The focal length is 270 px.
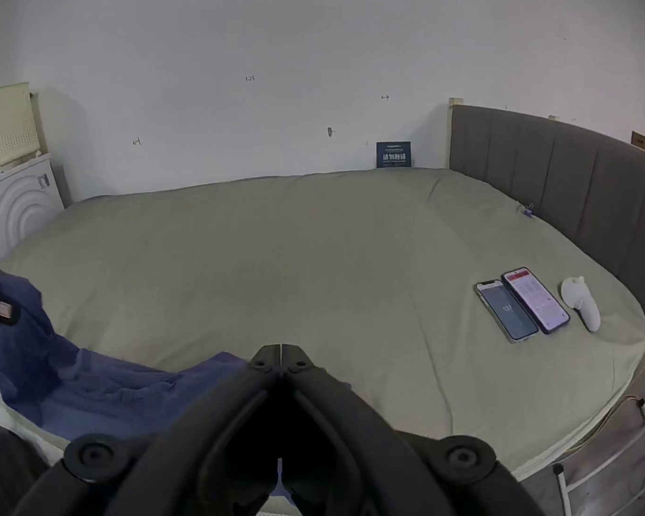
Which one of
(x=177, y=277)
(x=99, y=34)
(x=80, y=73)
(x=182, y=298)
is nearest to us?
(x=182, y=298)

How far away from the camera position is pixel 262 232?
68.7cm

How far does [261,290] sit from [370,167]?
0.974 metres

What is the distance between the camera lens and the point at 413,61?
0.982 metres

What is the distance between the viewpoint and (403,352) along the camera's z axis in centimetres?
36.9

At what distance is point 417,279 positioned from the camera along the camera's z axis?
1.647ft

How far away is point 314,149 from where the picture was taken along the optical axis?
3.855ft

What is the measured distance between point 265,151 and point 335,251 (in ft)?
2.608

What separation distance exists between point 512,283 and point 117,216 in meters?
1.265

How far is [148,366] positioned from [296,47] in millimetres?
1244

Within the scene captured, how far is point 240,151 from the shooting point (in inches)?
44.90

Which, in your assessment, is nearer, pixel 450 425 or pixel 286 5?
pixel 450 425

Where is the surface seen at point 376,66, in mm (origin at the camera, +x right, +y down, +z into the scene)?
(279, -848, 990)

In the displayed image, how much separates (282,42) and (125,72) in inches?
31.47

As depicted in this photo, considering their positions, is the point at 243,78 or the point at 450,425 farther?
the point at 243,78

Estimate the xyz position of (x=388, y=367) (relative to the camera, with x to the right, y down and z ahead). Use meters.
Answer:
(0.095, 0.152, 0.349)

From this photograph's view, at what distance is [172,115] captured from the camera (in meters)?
1.001

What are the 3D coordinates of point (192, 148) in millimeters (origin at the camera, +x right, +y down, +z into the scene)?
(-619, -524, 1102)

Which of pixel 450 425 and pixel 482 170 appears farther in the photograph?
pixel 482 170

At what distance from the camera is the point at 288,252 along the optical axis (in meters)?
0.595

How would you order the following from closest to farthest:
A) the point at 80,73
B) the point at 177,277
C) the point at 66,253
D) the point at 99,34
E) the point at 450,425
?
1. the point at 450,425
2. the point at 177,277
3. the point at 66,253
4. the point at 99,34
5. the point at 80,73

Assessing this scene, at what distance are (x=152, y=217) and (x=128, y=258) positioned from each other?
0.937 feet

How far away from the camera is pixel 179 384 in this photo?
0.852ft
